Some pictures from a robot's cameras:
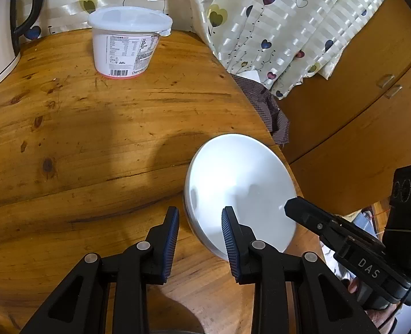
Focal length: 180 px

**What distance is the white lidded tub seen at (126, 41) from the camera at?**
Roughly 0.154 m

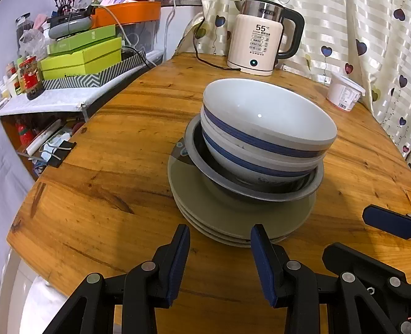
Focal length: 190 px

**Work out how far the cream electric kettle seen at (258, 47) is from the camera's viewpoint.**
Roughly 0.436 m

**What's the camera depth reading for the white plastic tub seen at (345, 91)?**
Roughly 0.390 m

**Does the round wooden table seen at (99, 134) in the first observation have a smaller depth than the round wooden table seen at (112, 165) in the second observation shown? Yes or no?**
Yes

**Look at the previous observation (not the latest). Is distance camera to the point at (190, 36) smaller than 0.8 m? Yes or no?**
Yes

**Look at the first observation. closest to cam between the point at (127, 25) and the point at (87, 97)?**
The point at (127, 25)

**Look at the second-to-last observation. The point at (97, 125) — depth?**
Roughly 0.168 m

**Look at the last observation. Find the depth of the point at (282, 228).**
Roughly 0.137 m

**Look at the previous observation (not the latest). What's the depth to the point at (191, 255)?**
Roughly 0.154 m

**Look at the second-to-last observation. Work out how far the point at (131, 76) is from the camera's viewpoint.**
Roughly 0.216 m

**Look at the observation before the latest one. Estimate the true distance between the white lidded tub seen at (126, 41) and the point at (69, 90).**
Roughly 0.102 m

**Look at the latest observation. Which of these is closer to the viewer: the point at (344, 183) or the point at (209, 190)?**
The point at (209, 190)

